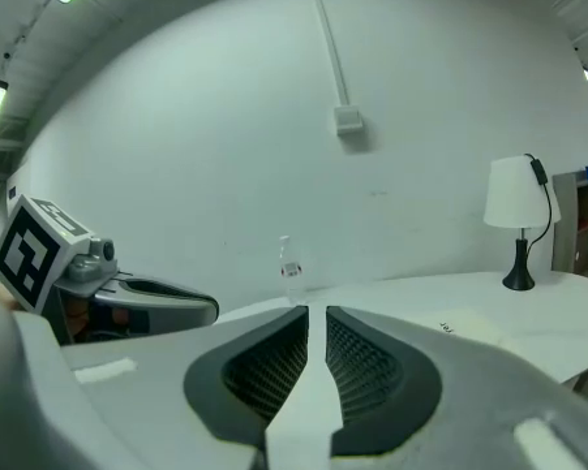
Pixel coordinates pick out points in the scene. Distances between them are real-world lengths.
**Next, the distance between pixel column 357, row 261 and pixel column 206, row 192.**
Around 61.6 centimetres.

**Any idea how far pixel column 167, row 99 is from pixel column 430, row 250?**
I'd say 126.0 centimetres.

**Which is nearest the camera out of pixel column 206, row 192 and pixel column 450, row 241?**
Pixel column 450, row 241 is in front.

**Estimate the camera's range to pixel column 167, row 99.**
It's 69.7 centimetres away.

**What's the camera depth reading for pixel column 430, row 250?**
About 60.5 centimetres from the camera.

**What's the depth of pixel column 410, row 65 in this frame?**
Roughly 49.3 centimetres from the viewpoint.

**For this image, determine the depth of pixel column 357, row 261.**
Looks like 66.1 centimetres.

**What's the camera depth reading for pixel column 280, row 302?**
It's 67.2 centimetres away.

